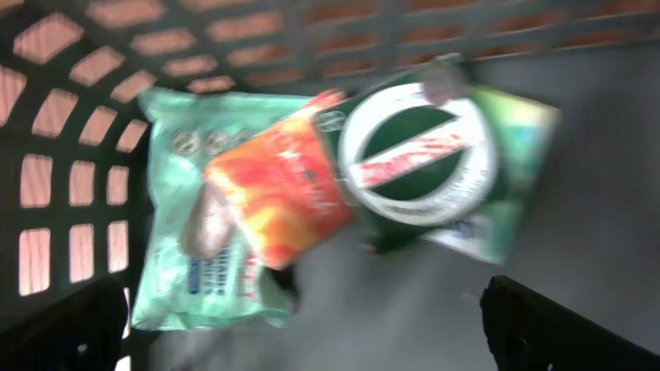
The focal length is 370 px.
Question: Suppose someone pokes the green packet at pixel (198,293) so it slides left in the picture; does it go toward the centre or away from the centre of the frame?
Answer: away from the centre

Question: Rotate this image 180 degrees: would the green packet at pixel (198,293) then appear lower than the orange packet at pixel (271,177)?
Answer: no

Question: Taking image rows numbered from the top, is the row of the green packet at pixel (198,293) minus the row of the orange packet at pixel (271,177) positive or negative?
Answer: positive

